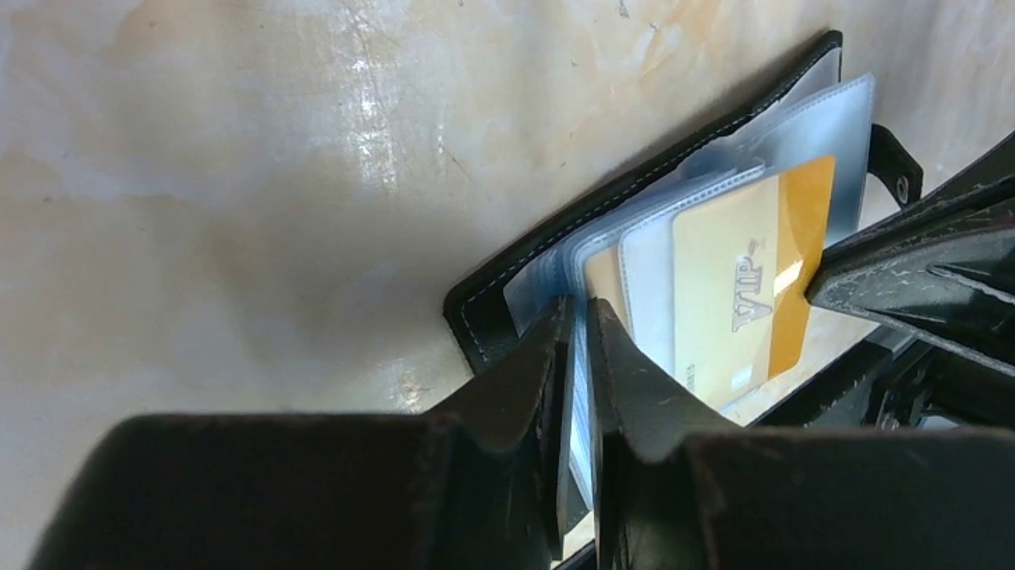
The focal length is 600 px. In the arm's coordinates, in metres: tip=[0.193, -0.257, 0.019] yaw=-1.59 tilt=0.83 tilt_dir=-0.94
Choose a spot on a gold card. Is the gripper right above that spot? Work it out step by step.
Gold card: at (748, 236)
Where the gripper would land: (550, 299)
Offset right in the picture ≈ 0.049 m
Offset up in the picture ≈ 0.012 m
Picture right, in the arm's axes = (cos(yaw), sin(yaw)) = (cos(-1.59), sin(-1.59)) = (-0.019, -1.000)
Picture up, in the arm's axes = (-sin(yaw), cos(yaw)) = (1.000, -0.019)
Move = offset right × picture right + offset up × picture up = 0.049 × (-0.019, -1.000) + 0.012 × (1.000, -0.019) = (0.011, -0.049) m
Target = tip + move = (0.193, -0.257) + (0.011, -0.049) = (0.204, -0.306) m
Distance to move = √(0.011² + (-0.049)²) = 0.050 m
Lined up (within 0.02 m)? 0.050 ≥ 0.02, so no
